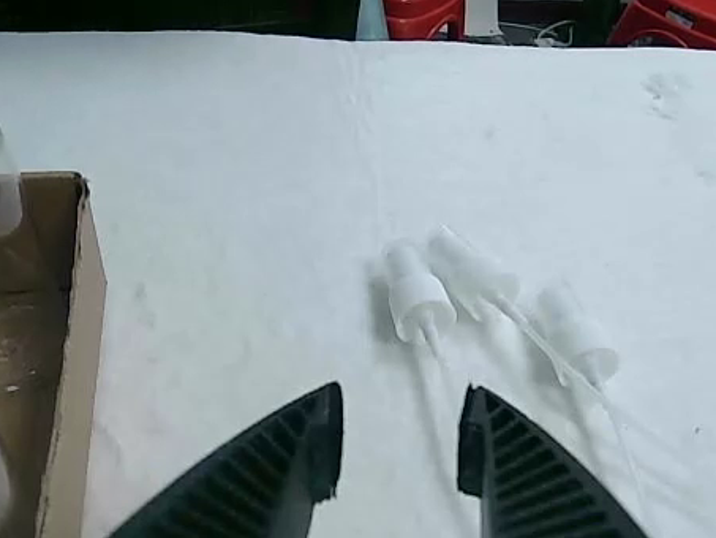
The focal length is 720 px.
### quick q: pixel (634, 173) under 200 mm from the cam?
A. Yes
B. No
B. No

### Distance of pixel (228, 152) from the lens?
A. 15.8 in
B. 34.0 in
A. 15.8 in

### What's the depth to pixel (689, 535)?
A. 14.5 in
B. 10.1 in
B. 10.1 in

